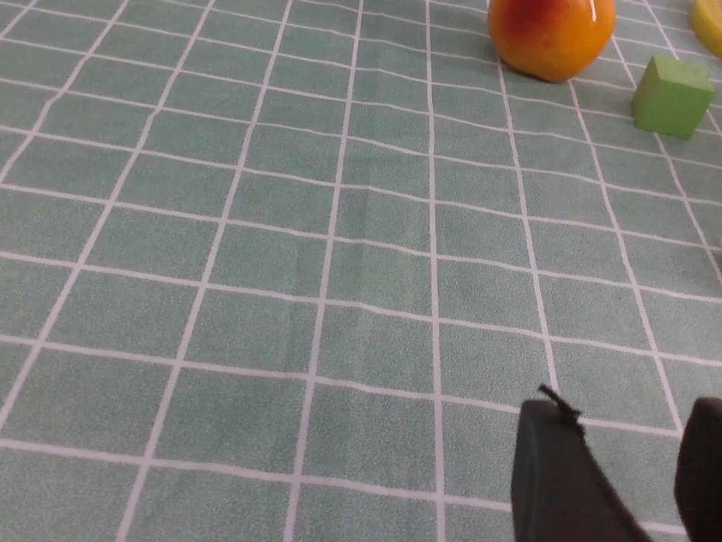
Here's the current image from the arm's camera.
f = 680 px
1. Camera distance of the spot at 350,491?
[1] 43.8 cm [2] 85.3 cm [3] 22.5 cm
[3]
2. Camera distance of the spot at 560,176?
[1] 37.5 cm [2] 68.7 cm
[1]
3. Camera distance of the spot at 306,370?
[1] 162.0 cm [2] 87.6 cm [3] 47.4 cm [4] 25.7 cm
[4]
